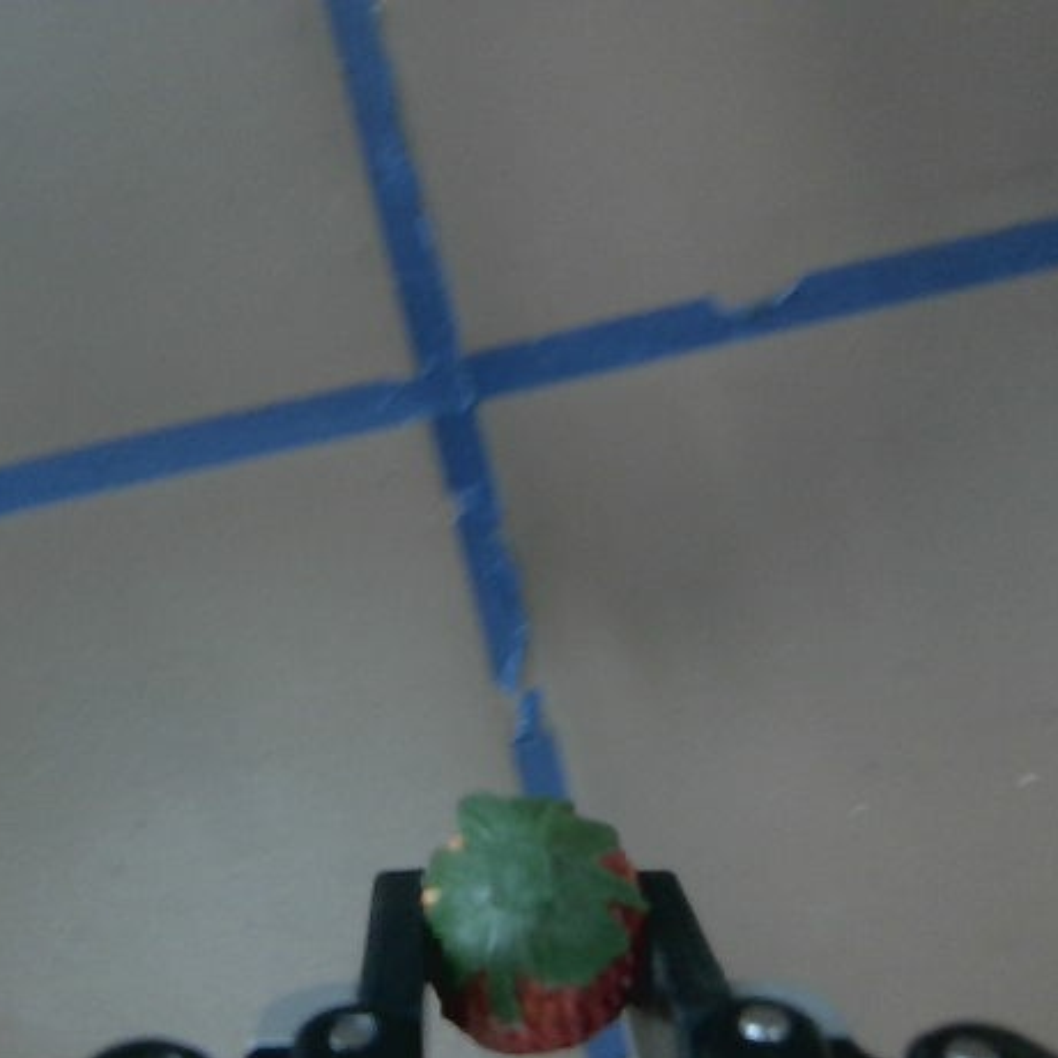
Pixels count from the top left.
Query: How far should the jaws open to grab the strawberry located at <530, 895>?
(1) 27 millimeters
(2) 46 millimeters
Result: 1
